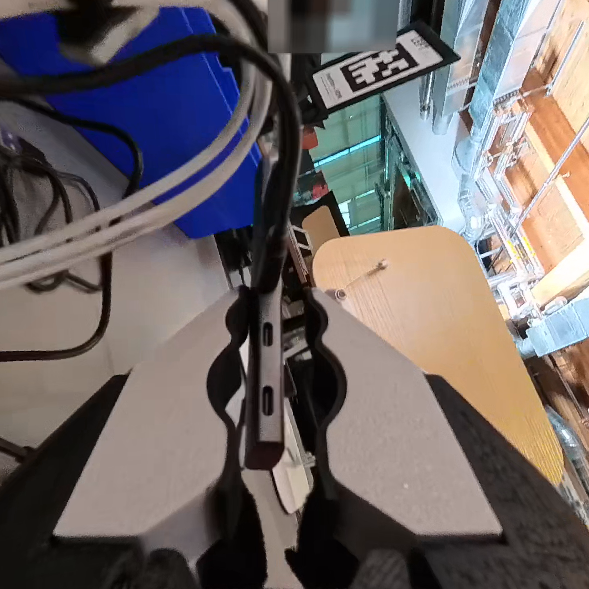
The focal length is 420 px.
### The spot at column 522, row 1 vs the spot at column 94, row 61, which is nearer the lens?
The spot at column 94, row 61

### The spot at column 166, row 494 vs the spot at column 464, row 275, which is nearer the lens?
The spot at column 166, row 494

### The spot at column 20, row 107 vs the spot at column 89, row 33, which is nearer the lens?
The spot at column 89, row 33

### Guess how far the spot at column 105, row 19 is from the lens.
About 2.9 inches

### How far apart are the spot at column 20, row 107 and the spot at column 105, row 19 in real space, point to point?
About 8.5 inches

